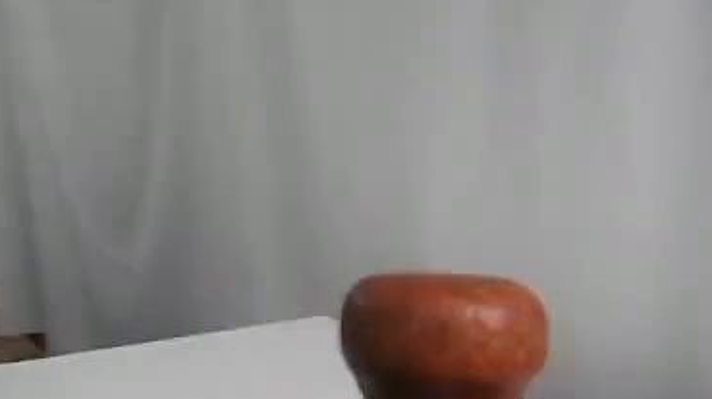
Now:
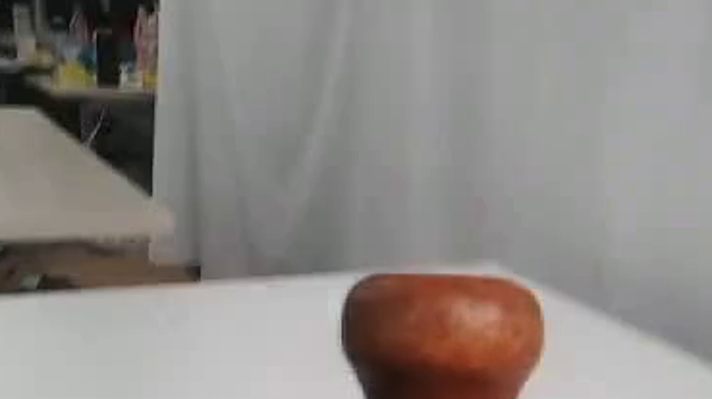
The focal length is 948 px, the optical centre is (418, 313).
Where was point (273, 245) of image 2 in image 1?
[115, 304]
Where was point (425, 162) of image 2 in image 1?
[257, 215]
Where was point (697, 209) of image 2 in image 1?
[505, 246]
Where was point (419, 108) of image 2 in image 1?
[246, 164]
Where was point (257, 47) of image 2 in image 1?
[81, 108]
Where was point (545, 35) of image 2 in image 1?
[355, 92]
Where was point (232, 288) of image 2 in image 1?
[68, 359]
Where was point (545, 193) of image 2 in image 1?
[371, 239]
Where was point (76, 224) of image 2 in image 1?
out of view
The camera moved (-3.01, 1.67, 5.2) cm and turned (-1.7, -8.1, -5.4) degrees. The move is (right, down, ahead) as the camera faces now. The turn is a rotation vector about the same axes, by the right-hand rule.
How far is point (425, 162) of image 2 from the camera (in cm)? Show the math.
Same point in image 1: (257, 215)
Lens distortion: small
With the camera's turn undone = (257, 215) rotated by (1.7, 8.1, 5.4) degrees = (403, 180)
Shift in x = 403 − 425 = -22 px
Pixels from centre = 403 − 418 = -15 px
Depth = (focal length × move right − pixels from centre × move ahead) / shift = (948 × (-3.01) − (-15) × 5.2) / (-22) = (-2853.48 − (-78)) / (-22) = -2775.48 / (-22) = 126.2 cm
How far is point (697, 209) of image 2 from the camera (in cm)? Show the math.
Same point in image 1: (505, 246)
Lens distortion: small
With the camera's turn undone = (505, 246) rotated by (1.7, 8.1, 5.4) degrees = (651, 231)
Shift in x = 651 − 697 = -46 px
Pixels from centre = 651 − 418 = 233 px
Depth = (focal length × move right − pixels from centre × move ahead) / shift = (948 × (-3.01) − 233 × 5.2) / (-46) = (-2853.48 − 1211.6) / (-46) = -4065.08 / (-46) = 88.4 cm
